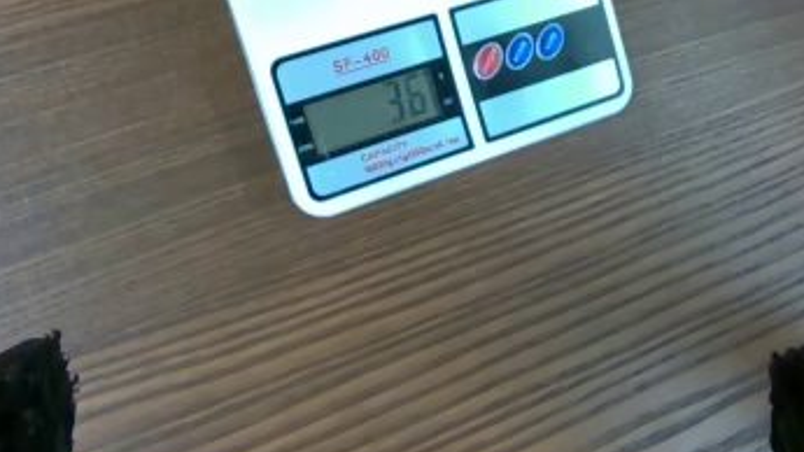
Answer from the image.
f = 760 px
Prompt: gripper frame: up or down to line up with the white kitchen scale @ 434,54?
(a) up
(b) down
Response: b

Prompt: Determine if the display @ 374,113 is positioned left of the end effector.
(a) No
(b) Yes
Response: b

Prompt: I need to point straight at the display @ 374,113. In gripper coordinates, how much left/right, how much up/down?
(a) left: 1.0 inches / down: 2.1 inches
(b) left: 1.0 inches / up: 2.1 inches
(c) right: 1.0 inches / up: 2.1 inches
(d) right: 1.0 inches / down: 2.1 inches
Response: a

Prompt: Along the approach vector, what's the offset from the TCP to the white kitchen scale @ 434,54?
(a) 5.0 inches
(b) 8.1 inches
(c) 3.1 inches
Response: b

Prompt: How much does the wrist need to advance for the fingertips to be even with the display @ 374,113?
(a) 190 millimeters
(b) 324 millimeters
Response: a

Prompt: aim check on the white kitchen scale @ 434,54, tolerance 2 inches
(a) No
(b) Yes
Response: b

